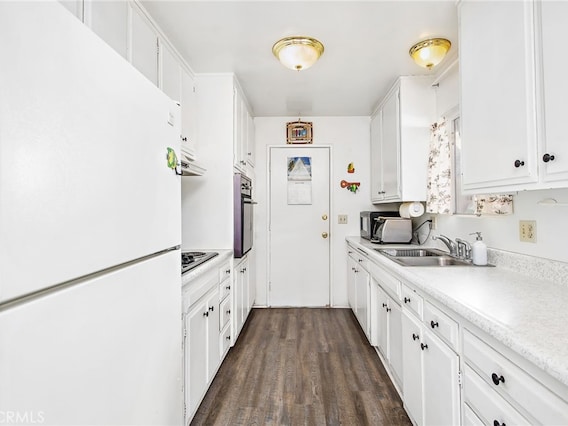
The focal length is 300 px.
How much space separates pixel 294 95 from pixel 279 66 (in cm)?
64

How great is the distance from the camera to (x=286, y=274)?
12.7 feet

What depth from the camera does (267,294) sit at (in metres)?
3.87

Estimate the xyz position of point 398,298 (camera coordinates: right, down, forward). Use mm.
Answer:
(707, 527, 1834)

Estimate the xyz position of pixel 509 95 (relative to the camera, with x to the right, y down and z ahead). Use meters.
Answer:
(0.95, -0.49, 1.23)

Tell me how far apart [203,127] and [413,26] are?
1.80 metres

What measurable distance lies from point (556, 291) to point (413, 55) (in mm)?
1772

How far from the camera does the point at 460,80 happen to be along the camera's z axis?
1.63 meters

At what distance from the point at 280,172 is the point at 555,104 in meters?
3.06

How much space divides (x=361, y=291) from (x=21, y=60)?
2.93 metres

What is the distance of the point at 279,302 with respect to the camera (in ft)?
12.7

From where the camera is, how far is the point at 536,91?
110cm

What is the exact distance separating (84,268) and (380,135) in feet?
10.4

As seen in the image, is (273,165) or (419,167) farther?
(273,165)

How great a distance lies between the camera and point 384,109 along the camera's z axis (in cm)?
313

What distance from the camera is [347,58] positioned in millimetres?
2355

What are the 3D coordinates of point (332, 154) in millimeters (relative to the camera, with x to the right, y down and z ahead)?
(624, -746, 3833)

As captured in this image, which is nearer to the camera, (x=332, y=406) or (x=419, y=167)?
(x=332, y=406)

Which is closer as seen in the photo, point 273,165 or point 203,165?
point 203,165

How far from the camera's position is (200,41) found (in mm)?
2167

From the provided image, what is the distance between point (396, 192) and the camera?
9.18ft

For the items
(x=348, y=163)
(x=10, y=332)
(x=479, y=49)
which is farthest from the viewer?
(x=348, y=163)

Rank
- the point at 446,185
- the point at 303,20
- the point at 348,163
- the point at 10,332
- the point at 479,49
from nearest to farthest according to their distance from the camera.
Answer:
the point at 10,332, the point at 479,49, the point at 303,20, the point at 446,185, the point at 348,163
